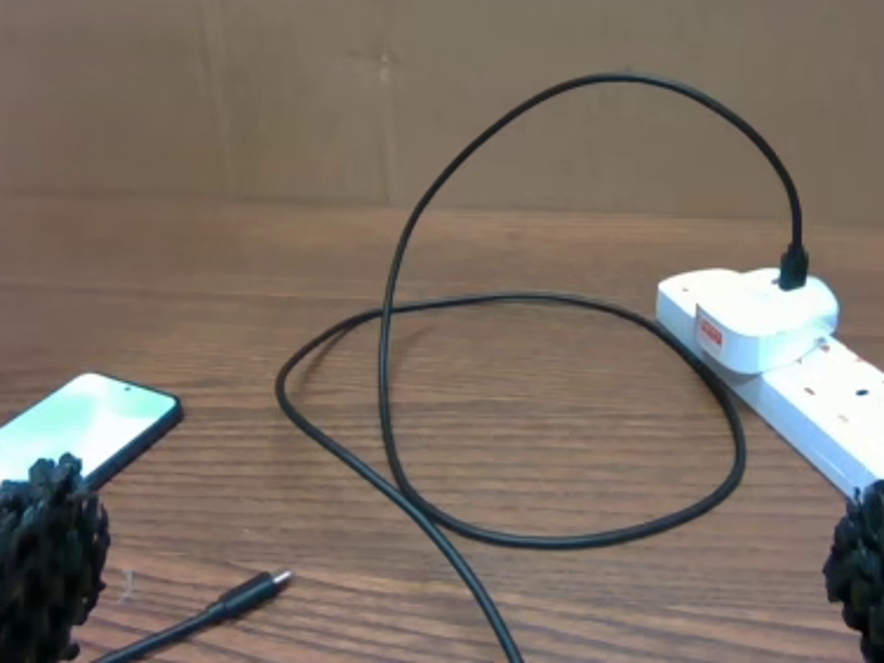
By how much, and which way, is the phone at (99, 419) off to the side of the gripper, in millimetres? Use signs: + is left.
201
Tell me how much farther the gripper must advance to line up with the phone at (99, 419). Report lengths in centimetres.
24
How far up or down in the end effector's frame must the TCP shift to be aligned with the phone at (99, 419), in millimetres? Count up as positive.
-177
